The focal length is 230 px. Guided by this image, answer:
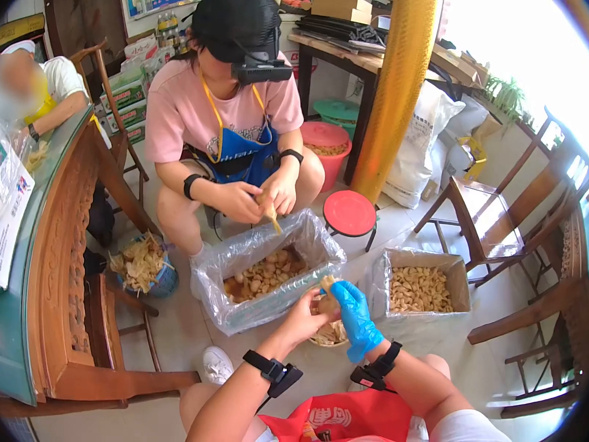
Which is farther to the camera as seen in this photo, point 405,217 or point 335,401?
point 405,217

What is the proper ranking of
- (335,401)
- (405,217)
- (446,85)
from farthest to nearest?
1. (405,217)
2. (446,85)
3. (335,401)

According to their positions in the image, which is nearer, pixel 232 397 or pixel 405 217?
pixel 232 397

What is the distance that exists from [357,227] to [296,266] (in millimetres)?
294

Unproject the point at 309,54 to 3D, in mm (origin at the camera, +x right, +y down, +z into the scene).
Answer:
(102, -987, 1077)

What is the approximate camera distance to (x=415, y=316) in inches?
23.26

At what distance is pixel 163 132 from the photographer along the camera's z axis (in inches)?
19.06

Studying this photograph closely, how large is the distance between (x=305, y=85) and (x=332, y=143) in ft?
1.693

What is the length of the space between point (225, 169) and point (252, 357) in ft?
2.163

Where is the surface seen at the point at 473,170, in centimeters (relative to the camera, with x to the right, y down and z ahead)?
(114.6, -31.3, 107.3)

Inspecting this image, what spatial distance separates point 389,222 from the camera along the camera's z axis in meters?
1.130

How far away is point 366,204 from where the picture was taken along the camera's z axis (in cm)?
90.5

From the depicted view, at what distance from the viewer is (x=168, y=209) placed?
56.2 cm

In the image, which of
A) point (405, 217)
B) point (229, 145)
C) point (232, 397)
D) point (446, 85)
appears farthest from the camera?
point (405, 217)

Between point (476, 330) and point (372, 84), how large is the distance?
126.6 centimetres

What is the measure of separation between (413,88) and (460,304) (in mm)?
791

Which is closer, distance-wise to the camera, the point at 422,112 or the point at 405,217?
the point at 422,112

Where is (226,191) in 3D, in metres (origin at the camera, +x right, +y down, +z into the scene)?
(-0.157, -0.069, 0.500)

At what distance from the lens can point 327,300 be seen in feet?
1.351

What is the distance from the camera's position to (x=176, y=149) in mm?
541

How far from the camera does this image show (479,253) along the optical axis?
24.19 inches

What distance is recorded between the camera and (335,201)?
3.012 ft

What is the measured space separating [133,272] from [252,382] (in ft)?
2.066
